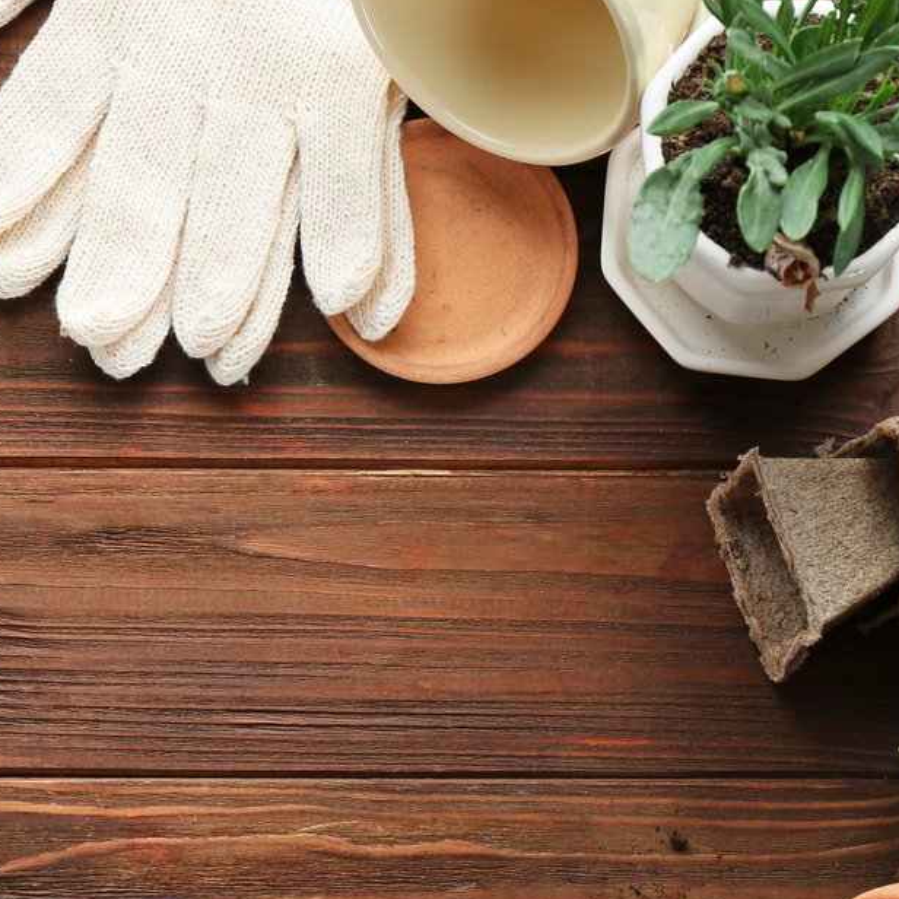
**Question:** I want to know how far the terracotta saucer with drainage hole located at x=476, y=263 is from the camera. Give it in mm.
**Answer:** 771

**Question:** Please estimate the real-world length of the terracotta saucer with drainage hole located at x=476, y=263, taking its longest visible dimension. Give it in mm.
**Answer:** 82

